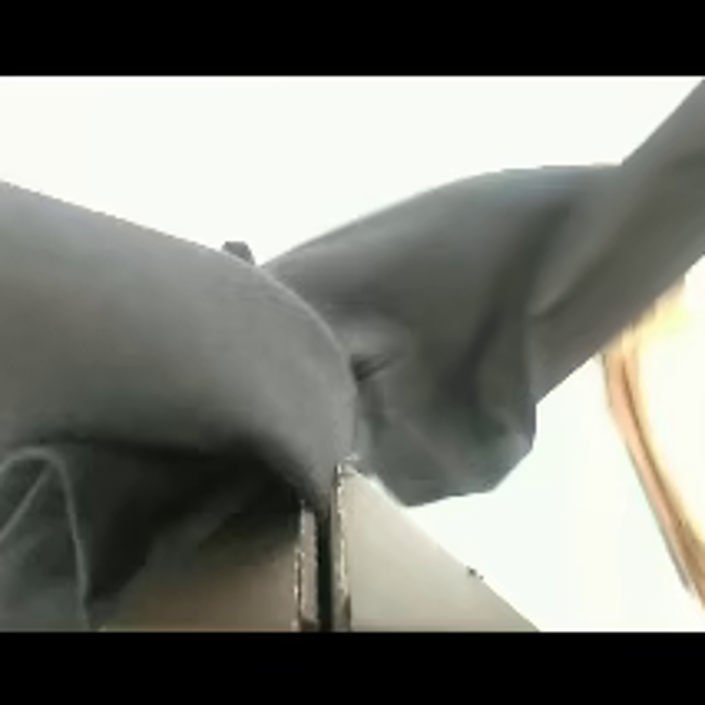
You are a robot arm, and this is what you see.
what's the real distance point (x=339, y=104) to point (x=8, y=160)
Tell me briefly.
roughly 24 cm

Which has the larger distance to the camera, point (x=8, y=160) or point (x=177, y=163)? Answer in a sentence.
Point (x=177, y=163) is more distant.

how far between point (x=177, y=163) and point (x=107, y=97)
Answer in a sentence.
The distance is about 5 cm.

Please tell me the depth of point (x=120, y=170) as seen from the camera. Tell me briefly.
About 45 cm.

If I'm looking through this camera, how far away is point (x=339, y=104)? Answer in a sentence.
It's about 57 cm away.

From where this photo was taken, how far away is point (x=233, y=223)? Answer in a sentence.
Point (x=233, y=223) sits about 50 cm away.

What's the depth to point (x=223, y=157)? Answer in a sentence.
That's 50 cm.

